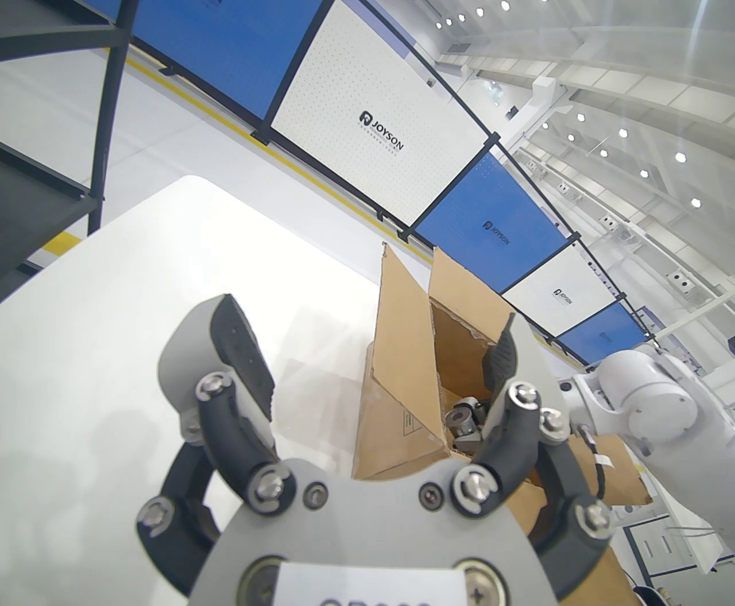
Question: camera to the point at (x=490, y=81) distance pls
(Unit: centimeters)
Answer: 512

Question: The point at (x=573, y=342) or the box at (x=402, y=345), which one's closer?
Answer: box at (x=402, y=345)

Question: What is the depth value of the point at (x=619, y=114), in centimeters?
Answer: 484

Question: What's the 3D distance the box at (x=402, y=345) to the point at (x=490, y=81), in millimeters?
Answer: 6905

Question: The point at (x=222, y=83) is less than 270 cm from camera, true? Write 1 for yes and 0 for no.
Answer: 1

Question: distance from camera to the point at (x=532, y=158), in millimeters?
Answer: 5668

